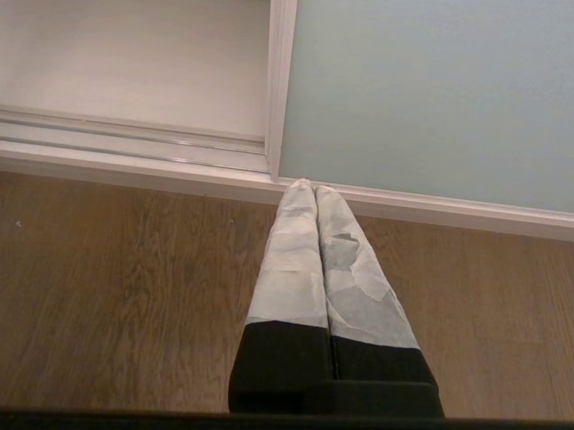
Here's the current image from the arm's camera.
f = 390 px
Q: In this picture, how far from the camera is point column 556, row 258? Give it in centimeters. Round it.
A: I'd estimate 81 cm.
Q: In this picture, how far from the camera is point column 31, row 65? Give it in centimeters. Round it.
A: I'd estimate 78 cm.
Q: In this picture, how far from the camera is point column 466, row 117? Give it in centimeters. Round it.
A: I'd estimate 54 cm.
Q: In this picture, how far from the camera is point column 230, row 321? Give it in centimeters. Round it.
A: I'd estimate 68 cm.
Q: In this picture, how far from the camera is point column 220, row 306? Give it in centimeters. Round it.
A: I'd estimate 69 cm.
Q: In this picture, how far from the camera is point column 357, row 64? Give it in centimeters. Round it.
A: I'd estimate 47 cm.
